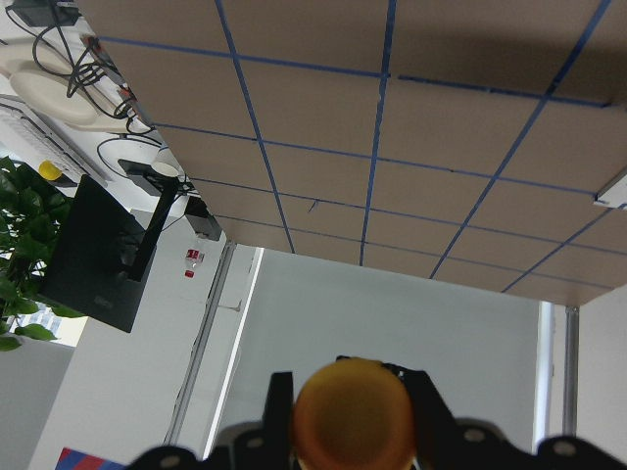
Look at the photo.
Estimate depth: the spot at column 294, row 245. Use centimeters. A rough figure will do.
approx. 153 centimeters

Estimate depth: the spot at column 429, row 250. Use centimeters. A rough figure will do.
approx. 132 centimeters

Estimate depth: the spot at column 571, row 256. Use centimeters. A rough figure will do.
approx. 116 centimeters

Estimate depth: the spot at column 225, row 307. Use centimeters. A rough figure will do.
approx. 257 centimeters

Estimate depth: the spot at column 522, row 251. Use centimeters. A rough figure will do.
approx. 119 centimeters

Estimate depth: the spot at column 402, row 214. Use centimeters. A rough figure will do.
approx. 114 centimeters

